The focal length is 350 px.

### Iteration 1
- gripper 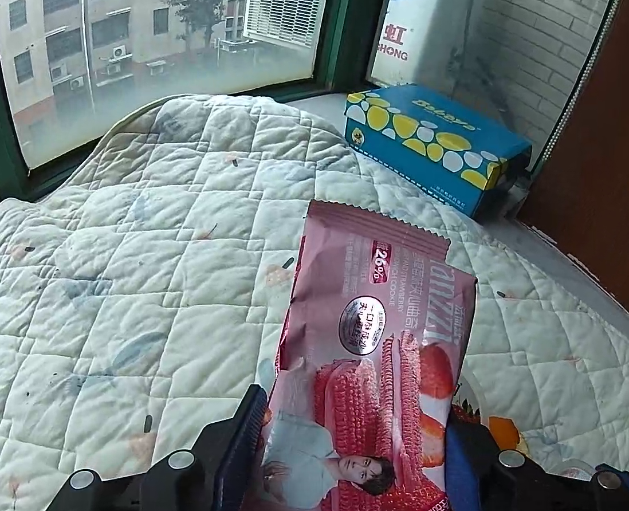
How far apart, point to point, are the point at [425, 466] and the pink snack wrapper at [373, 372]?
3.3 cm

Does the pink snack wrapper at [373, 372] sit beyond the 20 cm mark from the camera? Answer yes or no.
No

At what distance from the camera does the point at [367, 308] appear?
11.2 cm

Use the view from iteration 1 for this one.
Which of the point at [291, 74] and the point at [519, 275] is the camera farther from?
The point at [291, 74]

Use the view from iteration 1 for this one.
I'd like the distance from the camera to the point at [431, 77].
83.8 cm


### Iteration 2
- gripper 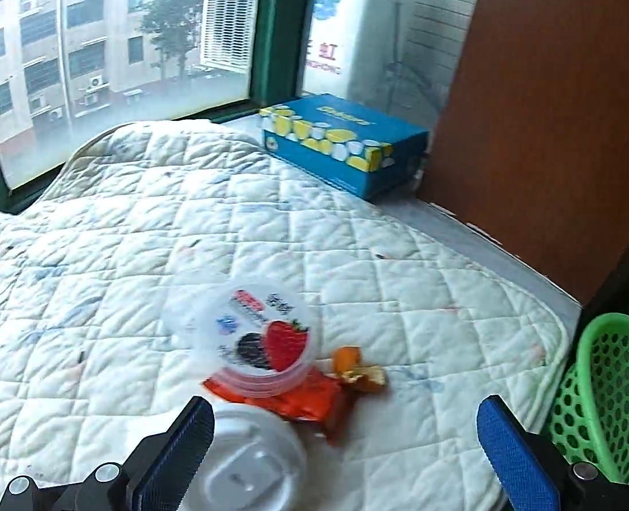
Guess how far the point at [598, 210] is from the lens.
32.2 cm

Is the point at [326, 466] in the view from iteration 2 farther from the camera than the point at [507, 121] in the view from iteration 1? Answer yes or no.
No

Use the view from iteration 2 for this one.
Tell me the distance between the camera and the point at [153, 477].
6.5 cm

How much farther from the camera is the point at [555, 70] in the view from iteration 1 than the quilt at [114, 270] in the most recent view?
40.0 cm

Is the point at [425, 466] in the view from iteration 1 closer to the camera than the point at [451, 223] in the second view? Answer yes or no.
Yes

